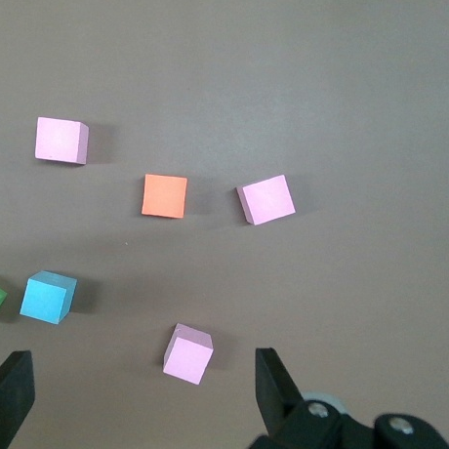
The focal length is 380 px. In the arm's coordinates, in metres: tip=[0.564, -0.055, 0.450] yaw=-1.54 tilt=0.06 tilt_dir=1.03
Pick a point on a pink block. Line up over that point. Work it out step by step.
Pink block: at (187, 353)
Going straight down, the gripper lands at: (175, 229)
Error right in the image ≈ 0.018 m
Error up in the image ≈ -0.183 m
Image right, in the arm's axes = (cos(yaw), sin(yaw)) = (cos(-1.54), sin(-1.54)) = (0.031, -1.000)
Image up, in the arm's axes = (-sin(yaw), cos(yaw)) = (1.000, 0.031)
Move = error right × image right + error up × image up = 0.018 × (0.031, -1.000) + (-0.183) × (1.000, 0.031) = (-0.182, -0.024) m
New position = tip + move = (0.564, -0.055) + (-0.182, -0.024) = (0.382, -0.079) m
Length of the move = √((-0.182)² + (-0.024)²) = 0.184 m
Lined up to begin with (within 0.02 m)? 0.184 ≥ 0.02, so no
